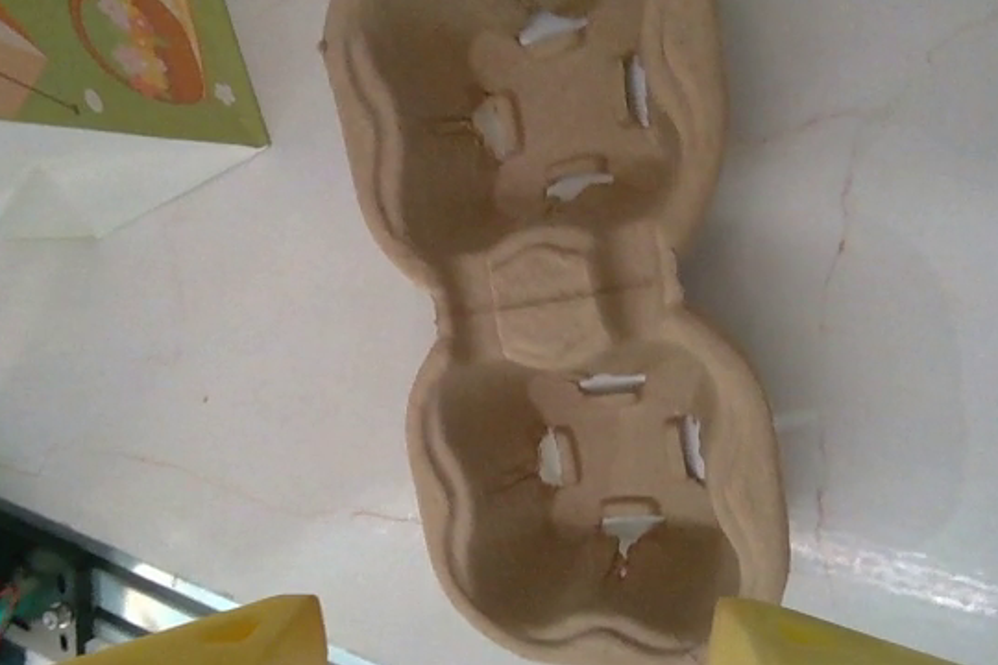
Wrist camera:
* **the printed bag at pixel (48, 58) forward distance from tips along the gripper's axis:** 15.2 cm
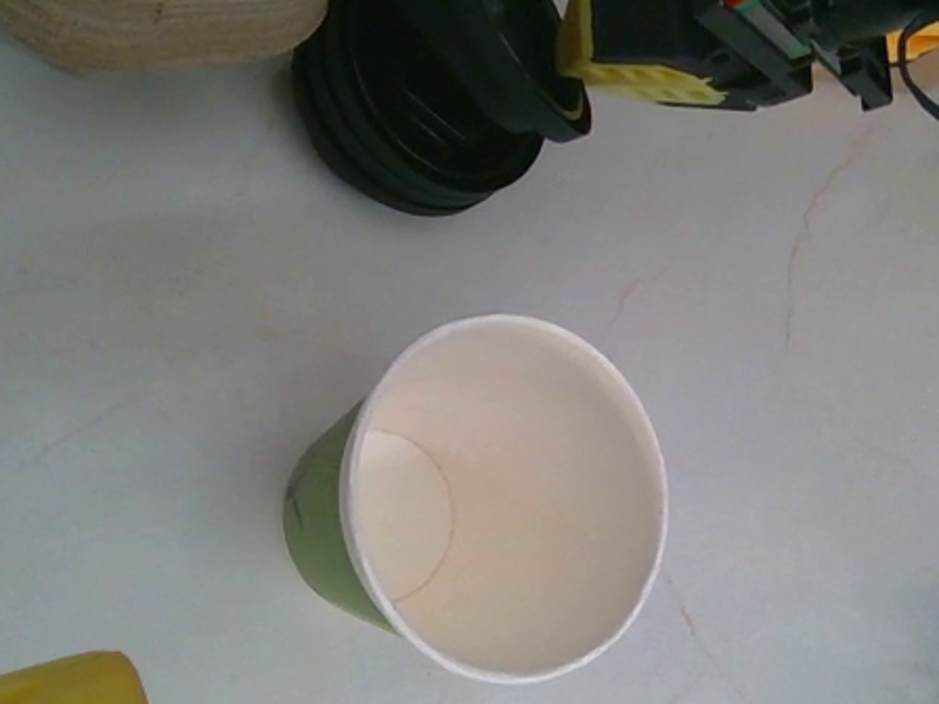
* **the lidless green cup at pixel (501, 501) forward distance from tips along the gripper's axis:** 16.1 cm
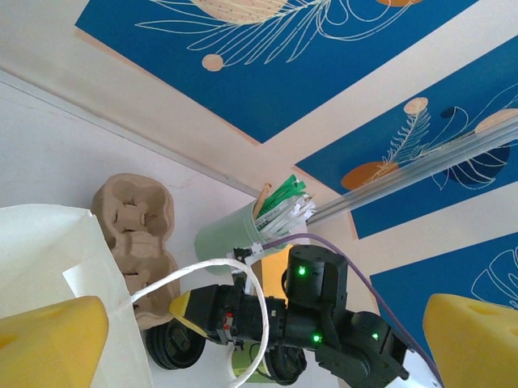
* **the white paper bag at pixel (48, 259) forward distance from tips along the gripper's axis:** 12.7 cm
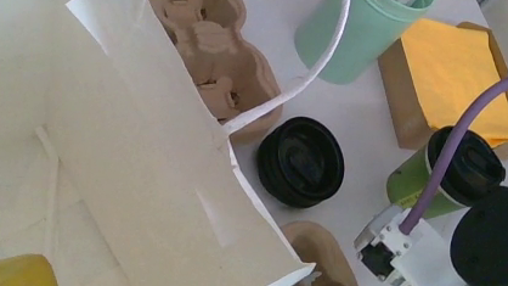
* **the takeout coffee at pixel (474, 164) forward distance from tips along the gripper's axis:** 34.0 cm
